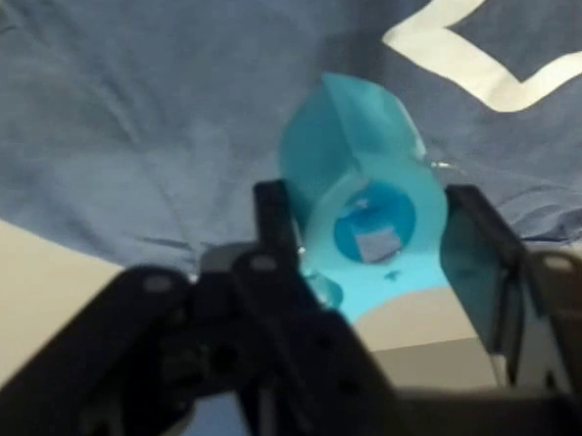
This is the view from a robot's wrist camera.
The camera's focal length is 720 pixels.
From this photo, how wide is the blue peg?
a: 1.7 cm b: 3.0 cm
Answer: b
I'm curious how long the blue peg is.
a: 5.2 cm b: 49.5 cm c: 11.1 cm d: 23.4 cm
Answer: a
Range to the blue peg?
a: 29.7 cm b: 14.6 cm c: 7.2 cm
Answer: b
